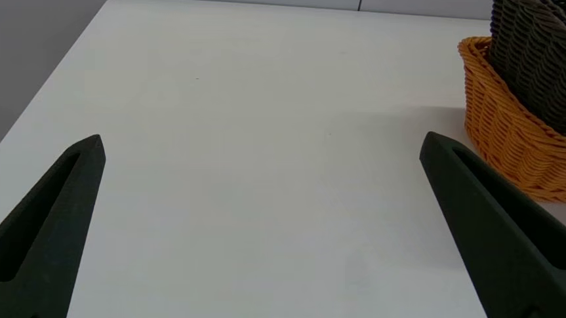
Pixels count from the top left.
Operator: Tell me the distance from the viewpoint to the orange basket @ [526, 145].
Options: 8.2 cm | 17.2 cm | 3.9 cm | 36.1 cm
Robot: 36.1 cm
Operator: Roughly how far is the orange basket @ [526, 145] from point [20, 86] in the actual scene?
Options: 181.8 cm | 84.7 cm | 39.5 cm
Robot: 84.7 cm
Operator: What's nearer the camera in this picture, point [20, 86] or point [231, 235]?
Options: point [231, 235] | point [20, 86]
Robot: point [231, 235]
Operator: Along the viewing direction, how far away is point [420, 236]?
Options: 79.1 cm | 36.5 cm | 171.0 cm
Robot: 36.5 cm
